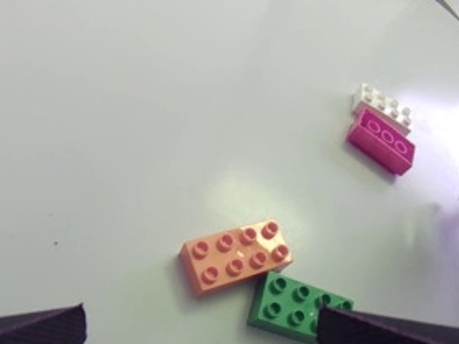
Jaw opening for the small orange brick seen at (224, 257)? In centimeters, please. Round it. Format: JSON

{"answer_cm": 3}

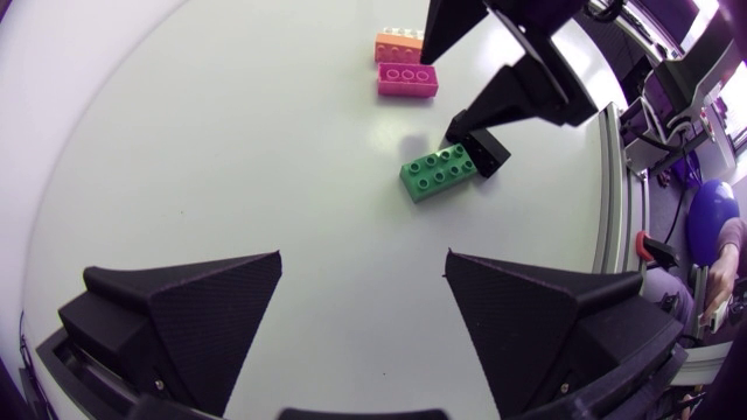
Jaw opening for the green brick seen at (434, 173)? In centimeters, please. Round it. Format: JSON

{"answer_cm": 3}

